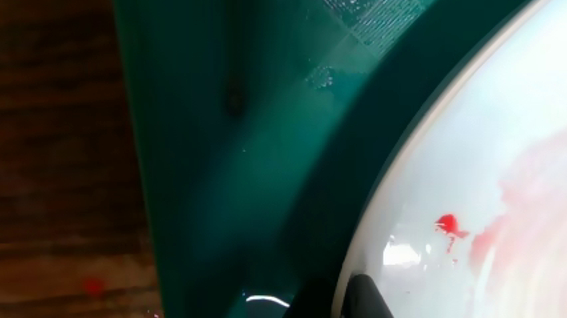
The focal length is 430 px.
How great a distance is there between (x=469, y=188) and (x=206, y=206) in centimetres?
5.5

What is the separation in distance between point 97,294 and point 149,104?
4.7 cm

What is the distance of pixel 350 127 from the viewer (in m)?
0.084

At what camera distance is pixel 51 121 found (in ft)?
0.278

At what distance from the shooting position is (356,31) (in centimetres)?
7.6

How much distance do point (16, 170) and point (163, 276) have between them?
0.116 ft

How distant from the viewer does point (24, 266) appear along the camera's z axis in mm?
97

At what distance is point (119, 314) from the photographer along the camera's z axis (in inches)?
4.09

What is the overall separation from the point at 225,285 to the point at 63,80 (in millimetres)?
53

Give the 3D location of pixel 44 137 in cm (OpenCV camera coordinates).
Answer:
(-4.4, -0.4, 8.6)

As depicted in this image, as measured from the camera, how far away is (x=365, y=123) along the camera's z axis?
84 millimetres

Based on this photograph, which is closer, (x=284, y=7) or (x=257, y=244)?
(x=284, y=7)

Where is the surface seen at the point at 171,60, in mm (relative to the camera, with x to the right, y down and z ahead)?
(-20, -17, 79)

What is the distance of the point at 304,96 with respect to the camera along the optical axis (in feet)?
0.267

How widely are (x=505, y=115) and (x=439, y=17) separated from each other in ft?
0.080

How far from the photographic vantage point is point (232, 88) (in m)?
0.081

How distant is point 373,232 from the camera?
0.302 feet

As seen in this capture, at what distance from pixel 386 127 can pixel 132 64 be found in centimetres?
4.8

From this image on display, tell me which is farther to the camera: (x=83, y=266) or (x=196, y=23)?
(x=83, y=266)

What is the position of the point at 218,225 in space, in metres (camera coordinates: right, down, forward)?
(-0.013, 0.014, 0.093)
